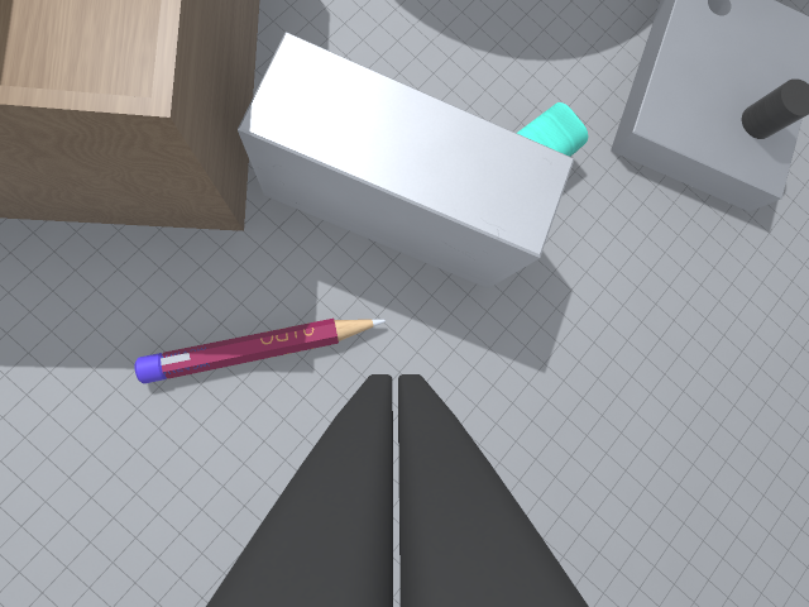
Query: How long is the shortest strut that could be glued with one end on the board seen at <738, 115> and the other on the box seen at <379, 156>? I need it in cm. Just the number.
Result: 5.9
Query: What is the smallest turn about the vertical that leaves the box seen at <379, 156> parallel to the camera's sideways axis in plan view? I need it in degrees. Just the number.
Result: 21
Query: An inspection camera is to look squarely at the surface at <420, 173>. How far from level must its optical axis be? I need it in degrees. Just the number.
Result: 90
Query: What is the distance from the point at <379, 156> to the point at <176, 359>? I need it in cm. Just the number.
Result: 11.1
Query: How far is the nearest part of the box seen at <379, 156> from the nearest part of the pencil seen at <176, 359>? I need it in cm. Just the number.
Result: 3.1
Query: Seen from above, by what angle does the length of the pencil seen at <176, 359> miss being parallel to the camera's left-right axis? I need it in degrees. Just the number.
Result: 12
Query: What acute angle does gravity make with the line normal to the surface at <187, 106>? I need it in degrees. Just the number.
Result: 90
